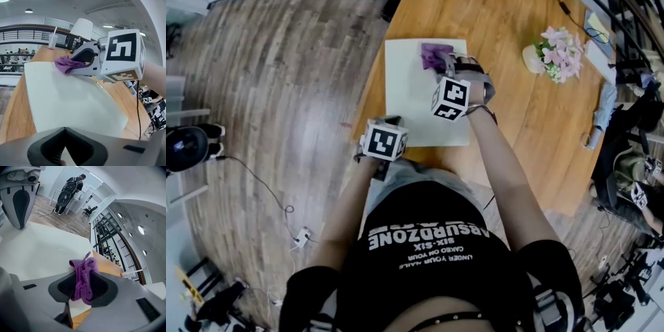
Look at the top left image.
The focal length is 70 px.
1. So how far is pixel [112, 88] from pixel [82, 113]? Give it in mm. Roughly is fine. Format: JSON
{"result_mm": 376}
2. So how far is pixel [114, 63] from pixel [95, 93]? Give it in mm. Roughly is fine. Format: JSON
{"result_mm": 112}
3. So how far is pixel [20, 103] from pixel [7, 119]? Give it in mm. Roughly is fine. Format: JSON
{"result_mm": 59}
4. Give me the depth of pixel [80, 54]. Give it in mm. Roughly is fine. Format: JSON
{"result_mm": 203}
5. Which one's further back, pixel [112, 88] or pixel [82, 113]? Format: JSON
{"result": "pixel [112, 88]"}
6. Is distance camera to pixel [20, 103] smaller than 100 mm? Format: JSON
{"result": false}
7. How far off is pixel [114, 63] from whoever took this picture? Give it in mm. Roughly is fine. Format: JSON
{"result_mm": 106}
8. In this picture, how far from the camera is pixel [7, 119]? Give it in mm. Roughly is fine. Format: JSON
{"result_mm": 75}
